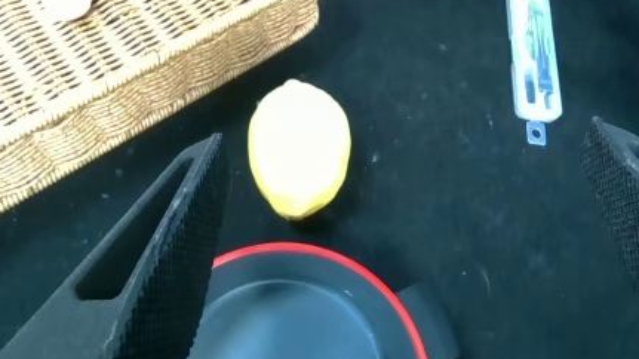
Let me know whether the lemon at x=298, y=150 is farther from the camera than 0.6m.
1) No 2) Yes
1
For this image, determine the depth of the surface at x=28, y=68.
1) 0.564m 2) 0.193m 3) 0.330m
3
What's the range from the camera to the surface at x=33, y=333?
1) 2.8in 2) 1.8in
1
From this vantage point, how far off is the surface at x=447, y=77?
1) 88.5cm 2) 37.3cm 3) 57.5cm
2
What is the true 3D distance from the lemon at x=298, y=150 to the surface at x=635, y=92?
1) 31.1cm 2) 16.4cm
1
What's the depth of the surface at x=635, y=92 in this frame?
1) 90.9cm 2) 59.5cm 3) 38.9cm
3
